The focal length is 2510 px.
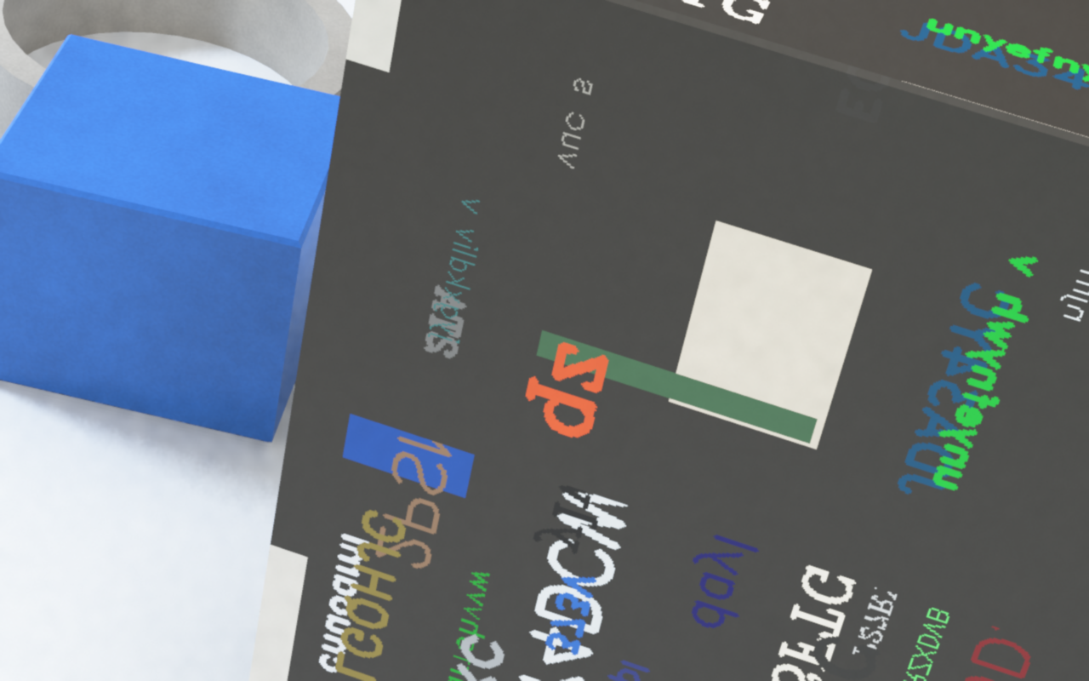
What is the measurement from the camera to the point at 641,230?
34.0 cm

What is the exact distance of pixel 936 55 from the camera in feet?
1.071

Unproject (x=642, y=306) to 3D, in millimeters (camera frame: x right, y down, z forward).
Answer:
(14, -5, 347)

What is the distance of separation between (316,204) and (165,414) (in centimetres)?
5.4

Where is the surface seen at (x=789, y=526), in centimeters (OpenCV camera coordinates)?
(3.5, 2.7, 35.9)

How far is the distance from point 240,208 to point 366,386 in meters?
0.125

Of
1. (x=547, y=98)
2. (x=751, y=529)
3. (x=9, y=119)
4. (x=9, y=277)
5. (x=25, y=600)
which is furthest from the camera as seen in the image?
(x=9, y=119)

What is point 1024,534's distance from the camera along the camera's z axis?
1.142 ft

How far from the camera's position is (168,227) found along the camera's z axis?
0.479 meters

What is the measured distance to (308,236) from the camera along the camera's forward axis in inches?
19.08

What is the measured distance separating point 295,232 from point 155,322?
0.035 meters

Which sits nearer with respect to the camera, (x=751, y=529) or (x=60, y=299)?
(x=751, y=529)

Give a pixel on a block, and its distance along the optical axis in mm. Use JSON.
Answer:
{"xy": [161, 235], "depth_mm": 480}

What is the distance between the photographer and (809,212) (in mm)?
331

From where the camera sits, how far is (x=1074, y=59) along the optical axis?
0.333 meters

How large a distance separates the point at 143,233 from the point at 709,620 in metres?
0.161

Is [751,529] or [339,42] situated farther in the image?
[339,42]

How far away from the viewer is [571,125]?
335mm
